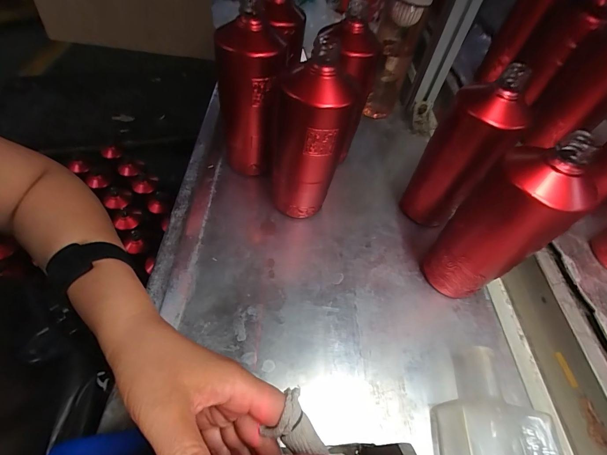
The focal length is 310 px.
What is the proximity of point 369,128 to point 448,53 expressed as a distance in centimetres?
18.9

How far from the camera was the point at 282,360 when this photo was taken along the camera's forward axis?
31.6 cm

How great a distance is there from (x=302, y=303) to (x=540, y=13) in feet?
2.446

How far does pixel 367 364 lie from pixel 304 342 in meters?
0.070

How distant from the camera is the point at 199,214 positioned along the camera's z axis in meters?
0.409

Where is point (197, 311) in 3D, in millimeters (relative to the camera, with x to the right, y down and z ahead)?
(-115, 91, 331)

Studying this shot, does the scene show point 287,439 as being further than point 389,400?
No

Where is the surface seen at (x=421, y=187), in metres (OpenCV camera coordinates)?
(0.173, -0.059, 0.451)

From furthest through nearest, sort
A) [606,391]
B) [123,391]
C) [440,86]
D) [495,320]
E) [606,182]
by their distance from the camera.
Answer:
[440,86] → [606,182] → [495,320] → [606,391] → [123,391]

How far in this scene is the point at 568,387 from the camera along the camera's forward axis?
1.138 feet

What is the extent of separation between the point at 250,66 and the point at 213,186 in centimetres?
17.0

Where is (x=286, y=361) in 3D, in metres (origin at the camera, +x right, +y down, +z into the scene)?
(-0.018, 0.138, 0.316)

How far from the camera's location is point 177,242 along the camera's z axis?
0.373 metres

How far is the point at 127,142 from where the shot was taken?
1377mm

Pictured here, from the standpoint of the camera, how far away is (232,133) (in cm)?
43.0

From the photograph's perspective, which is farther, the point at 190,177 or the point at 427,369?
the point at 190,177

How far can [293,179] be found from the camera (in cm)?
38.5

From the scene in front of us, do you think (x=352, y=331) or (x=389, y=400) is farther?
(x=352, y=331)

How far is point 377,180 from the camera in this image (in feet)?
1.701

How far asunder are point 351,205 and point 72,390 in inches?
15.20

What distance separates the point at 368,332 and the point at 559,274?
271mm

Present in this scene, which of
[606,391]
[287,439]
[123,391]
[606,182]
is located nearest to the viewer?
[123,391]

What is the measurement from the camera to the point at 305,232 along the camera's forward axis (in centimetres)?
41.7
